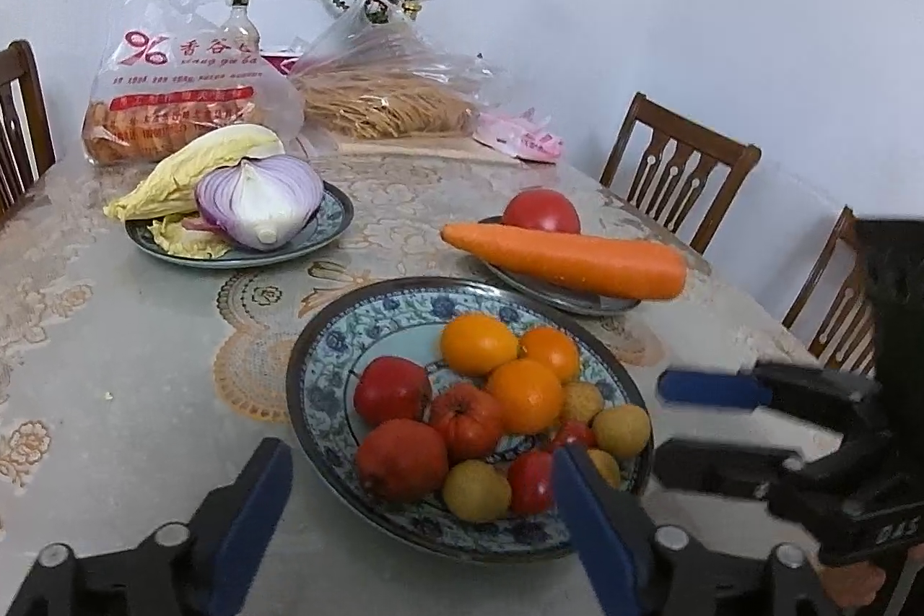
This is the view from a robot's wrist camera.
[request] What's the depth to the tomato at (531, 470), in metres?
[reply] About 0.156 metres
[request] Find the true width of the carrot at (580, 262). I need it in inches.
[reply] About 1.4 inches
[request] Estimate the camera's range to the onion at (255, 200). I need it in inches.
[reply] About 10.1 inches
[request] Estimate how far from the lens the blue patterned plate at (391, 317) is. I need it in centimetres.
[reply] About 24.5 centimetres
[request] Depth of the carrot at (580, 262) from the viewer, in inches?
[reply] About 11.0 inches
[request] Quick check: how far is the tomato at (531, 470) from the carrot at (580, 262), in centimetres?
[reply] About 16.9 centimetres
